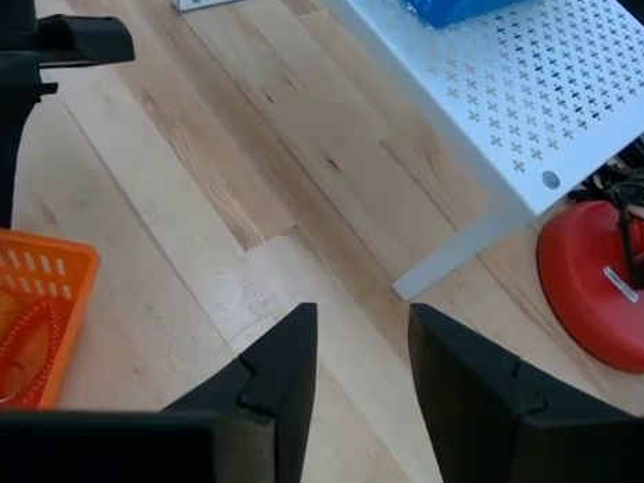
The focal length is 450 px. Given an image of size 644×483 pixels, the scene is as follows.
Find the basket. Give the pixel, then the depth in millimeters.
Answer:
(15, 256), 216 millimeters

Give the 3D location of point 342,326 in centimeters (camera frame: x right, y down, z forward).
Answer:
(1.3, 5.7, 30.1)

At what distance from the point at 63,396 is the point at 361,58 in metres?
0.362

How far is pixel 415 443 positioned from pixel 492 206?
6.18 inches

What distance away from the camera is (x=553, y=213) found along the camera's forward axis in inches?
16.04

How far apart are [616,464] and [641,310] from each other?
0.383m

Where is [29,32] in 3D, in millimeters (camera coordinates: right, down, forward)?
(-130, -93, 199)

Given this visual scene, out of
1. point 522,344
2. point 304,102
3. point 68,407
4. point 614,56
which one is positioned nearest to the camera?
point 68,407

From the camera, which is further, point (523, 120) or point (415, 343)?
point (523, 120)

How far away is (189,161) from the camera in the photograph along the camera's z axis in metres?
0.322

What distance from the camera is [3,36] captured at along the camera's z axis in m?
0.191

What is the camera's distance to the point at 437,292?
1.099 ft

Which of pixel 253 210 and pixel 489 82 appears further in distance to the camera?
pixel 253 210

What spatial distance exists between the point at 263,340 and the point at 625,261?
14.54 inches

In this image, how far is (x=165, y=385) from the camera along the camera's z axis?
0.830 feet

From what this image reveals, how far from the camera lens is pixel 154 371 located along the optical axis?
25.5cm

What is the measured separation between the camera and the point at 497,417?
0.206ft

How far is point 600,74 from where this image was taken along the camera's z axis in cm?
27.1
